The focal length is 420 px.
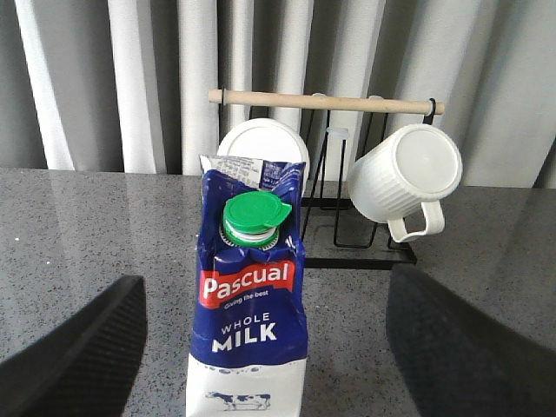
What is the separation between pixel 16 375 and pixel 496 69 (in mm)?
675

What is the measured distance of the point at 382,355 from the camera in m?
0.383

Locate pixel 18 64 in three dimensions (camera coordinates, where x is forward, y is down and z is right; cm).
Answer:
(57.0, -16.5, -34.5)

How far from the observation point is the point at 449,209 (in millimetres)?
616

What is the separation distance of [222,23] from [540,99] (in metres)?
0.457

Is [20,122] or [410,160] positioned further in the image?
[20,122]

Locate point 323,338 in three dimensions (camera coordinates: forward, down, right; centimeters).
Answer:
(39.3, 13.7, 4.1)

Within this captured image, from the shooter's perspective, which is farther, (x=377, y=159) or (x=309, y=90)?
(x=309, y=90)

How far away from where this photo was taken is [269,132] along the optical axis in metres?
0.386

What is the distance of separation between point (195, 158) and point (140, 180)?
3.28 inches

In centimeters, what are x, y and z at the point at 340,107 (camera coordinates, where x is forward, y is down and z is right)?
(44.2, -8.5, 6.5)

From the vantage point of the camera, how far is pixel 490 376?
0.225 ft

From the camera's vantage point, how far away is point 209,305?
20.9 cm

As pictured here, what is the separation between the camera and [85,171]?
2.031ft

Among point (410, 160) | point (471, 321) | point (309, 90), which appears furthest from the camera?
point (309, 90)

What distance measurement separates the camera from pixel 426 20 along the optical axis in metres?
0.550

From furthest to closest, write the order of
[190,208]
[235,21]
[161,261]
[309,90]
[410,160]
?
[309,90], [190,208], [235,21], [161,261], [410,160]

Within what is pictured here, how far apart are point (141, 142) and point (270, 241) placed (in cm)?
42.7

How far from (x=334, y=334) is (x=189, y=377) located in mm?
184

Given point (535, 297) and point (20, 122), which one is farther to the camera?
point (20, 122)

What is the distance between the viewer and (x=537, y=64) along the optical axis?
58.8 centimetres

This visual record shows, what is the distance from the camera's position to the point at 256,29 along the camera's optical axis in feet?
1.744

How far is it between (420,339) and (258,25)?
0.505 metres
